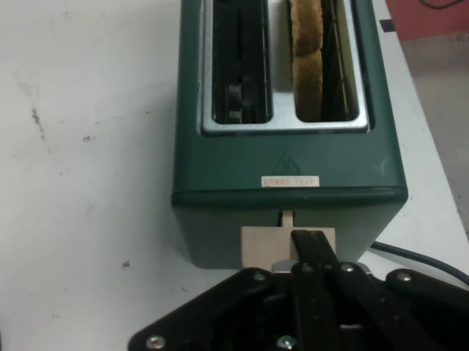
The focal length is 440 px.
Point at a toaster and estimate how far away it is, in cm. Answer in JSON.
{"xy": [286, 183], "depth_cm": 23.3}
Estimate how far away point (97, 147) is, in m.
0.434
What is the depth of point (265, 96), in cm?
27.0
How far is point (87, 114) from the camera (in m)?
0.452
